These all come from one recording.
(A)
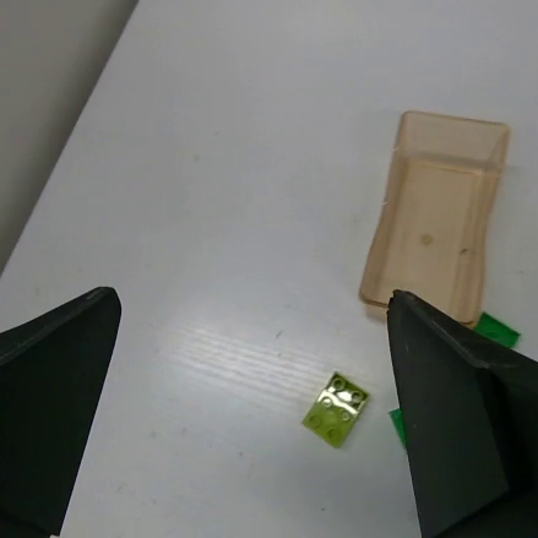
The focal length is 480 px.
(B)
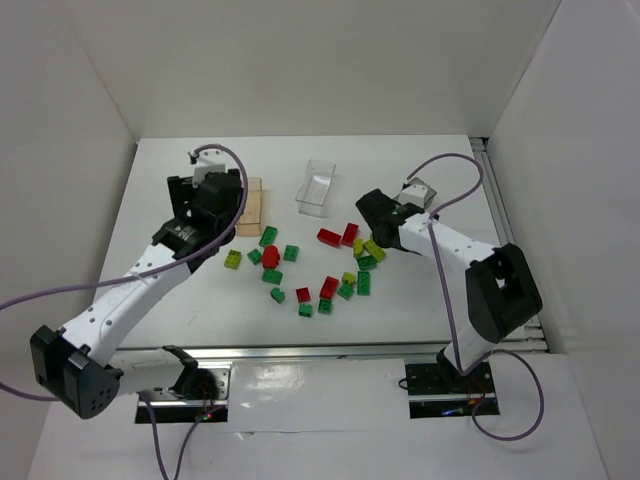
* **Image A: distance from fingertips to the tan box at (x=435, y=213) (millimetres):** 309
